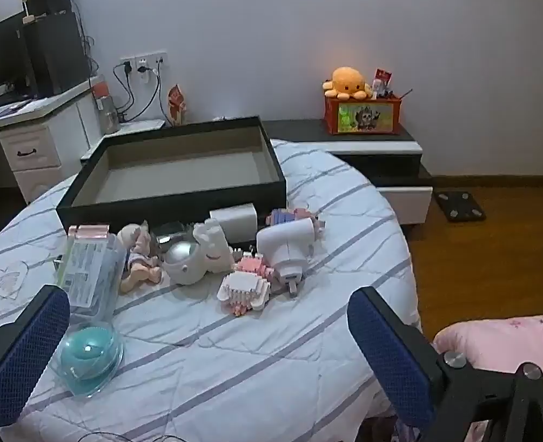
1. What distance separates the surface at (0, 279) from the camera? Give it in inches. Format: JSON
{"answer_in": 11.9}
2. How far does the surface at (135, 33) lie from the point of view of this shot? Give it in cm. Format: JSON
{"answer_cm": 129.8}
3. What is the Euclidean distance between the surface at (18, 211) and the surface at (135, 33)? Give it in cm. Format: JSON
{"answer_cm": 135.2}
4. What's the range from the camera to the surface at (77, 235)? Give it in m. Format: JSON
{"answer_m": 0.296}
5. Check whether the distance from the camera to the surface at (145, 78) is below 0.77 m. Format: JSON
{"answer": false}
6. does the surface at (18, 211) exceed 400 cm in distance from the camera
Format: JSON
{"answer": false}
